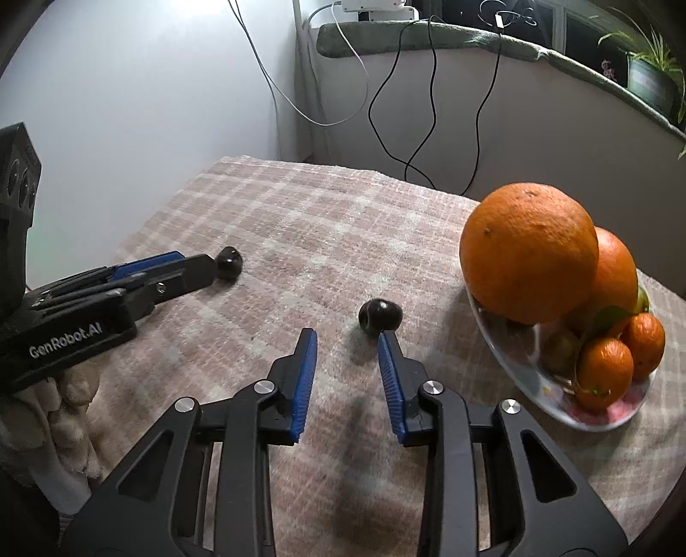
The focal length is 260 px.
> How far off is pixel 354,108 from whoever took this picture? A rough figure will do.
47 cm.
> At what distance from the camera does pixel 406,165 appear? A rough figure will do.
50 cm.
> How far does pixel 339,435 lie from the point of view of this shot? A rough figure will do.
11 cm.
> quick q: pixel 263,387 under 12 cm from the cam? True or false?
True.
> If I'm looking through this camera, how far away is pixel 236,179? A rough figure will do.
29 cm.
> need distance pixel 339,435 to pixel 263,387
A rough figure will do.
6 cm.
